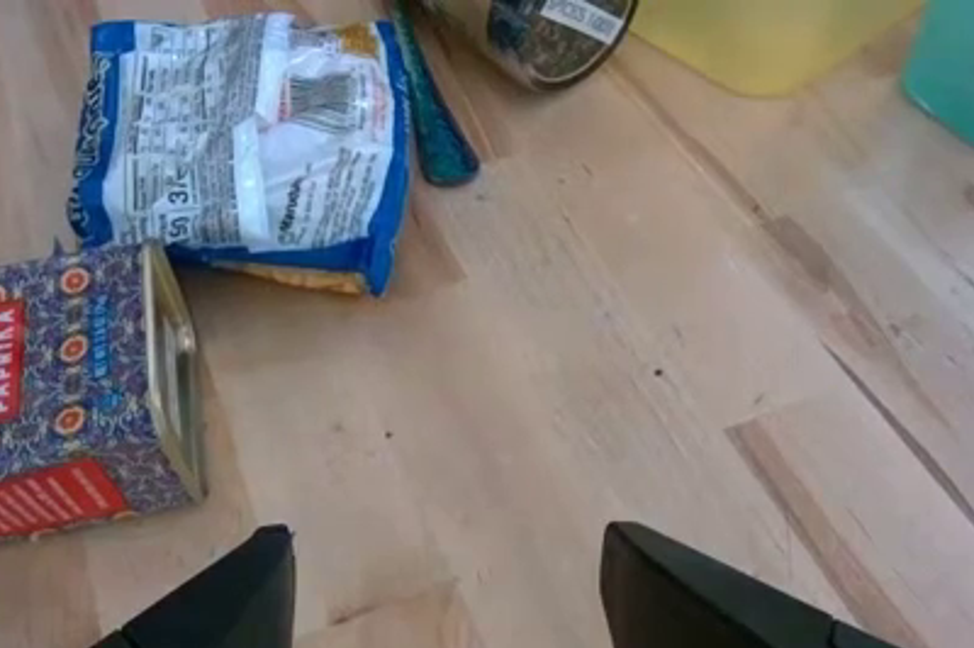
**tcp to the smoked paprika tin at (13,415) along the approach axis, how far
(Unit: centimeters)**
Around 8.1 centimeters.

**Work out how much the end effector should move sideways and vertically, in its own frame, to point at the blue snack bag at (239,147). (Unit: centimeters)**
5.6 centimeters left, 5.2 centimeters up.

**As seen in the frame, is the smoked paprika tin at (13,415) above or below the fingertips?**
Above.

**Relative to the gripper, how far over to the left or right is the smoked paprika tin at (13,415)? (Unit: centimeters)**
10.0 centimeters left.

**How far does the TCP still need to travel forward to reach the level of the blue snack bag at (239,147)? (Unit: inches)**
Around 6.3 inches.

